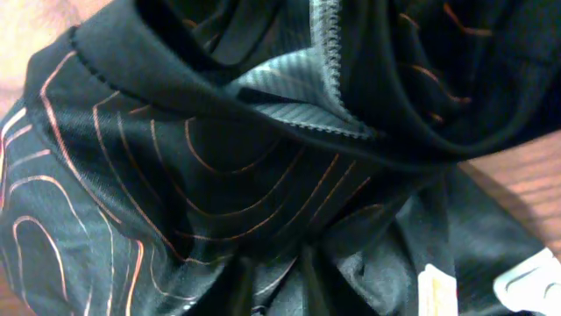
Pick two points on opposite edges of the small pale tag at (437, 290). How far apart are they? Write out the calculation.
Real size ≈ 1.2 cm
Edge pixels: (418, 290), (456, 290)
Size in the image = 456 − 418 = 38 px
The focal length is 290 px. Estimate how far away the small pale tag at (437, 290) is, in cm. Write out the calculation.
Depth = focal length × real size / size in the image = 290 × 1.2 / 38 = 9.2 cm
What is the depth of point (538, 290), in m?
0.093
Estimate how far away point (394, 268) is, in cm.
9.9
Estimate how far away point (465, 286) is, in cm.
9.7
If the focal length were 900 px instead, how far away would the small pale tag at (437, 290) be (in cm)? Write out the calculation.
Depth = focal length × real size / size in the image = 900 × 1.2 / 38 = 28.4 cm
